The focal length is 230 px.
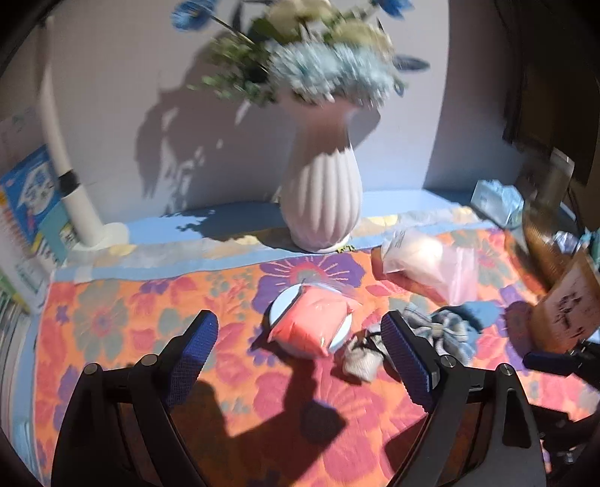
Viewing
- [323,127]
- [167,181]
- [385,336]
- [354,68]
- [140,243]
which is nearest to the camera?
[385,336]

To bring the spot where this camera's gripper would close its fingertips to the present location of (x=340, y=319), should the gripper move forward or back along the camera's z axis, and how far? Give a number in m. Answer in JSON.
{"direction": "forward", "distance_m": 0.028}

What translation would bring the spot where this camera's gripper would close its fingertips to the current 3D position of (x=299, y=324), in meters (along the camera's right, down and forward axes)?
(0.002, 0.015, 0.017)

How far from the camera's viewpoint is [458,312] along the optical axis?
6.65 inches

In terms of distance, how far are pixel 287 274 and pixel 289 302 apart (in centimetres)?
5.0

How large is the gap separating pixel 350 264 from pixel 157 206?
0.32 meters

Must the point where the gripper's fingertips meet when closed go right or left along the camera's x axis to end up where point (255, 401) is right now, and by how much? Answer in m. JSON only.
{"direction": "left", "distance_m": 0.032}

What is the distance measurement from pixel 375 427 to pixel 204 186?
37.5 cm

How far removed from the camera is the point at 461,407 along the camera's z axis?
1.69 inches

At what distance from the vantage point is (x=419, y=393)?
0.208 ft

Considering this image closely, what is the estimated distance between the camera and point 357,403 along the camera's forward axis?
5.63 inches

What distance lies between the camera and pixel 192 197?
343mm

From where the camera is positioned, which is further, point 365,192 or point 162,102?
point 365,192

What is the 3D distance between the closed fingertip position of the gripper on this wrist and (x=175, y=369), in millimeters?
79

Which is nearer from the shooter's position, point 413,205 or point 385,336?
point 385,336

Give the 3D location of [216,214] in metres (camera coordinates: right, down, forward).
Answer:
(-0.128, -0.056, 0.342)

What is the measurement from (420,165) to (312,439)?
1.444 feet

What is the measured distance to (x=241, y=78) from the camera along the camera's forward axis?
16.9 cm

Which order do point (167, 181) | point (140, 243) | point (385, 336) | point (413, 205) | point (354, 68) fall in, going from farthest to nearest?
point (413, 205) > point (167, 181) > point (140, 243) > point (354, 68) > point (385, 336)

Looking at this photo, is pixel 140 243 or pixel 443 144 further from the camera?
pixel 443 144

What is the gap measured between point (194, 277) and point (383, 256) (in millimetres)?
206

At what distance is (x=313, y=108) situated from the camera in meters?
0.16

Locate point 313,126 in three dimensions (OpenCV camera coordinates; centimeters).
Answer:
(1.4, -11.0, 18.3)

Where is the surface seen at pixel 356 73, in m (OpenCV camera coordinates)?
(0.044, -0.135, 0.134)

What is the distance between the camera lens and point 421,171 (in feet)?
1.23

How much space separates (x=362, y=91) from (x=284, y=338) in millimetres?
195

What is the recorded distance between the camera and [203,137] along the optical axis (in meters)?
0.28
